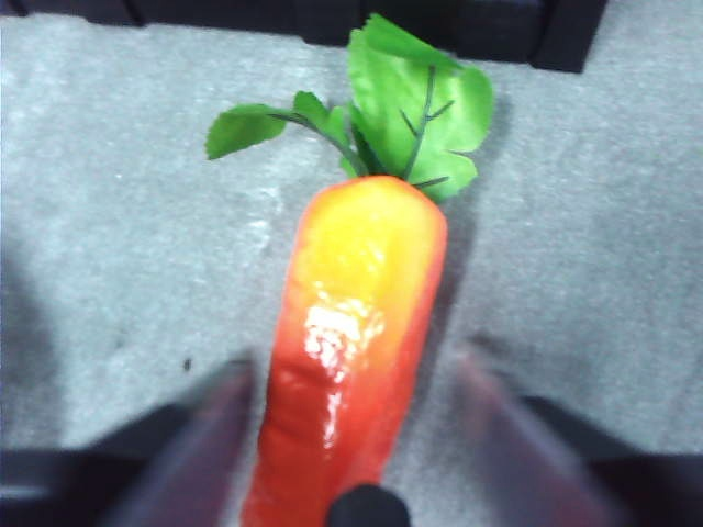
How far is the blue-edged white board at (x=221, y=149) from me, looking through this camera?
I can't find the blue-edged white board in this picture.
Compute the depth of point (x=430, y=110) in camera coordinates.
It's about 134 millimetres away.
Estimate how far from the lens point (x=580, y=200) is.
150 millimetres from the camera.
What depth would a depth sensor at the camera report for the carrot at (x=352, y=342)?
Around 110 millimetres.
